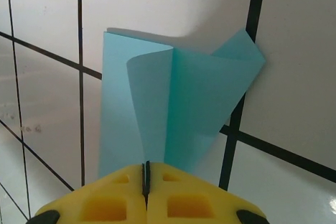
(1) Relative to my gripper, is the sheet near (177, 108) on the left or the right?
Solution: right
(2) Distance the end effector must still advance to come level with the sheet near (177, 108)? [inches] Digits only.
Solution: 1.3
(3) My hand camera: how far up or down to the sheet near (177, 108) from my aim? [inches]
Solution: 0.2 up
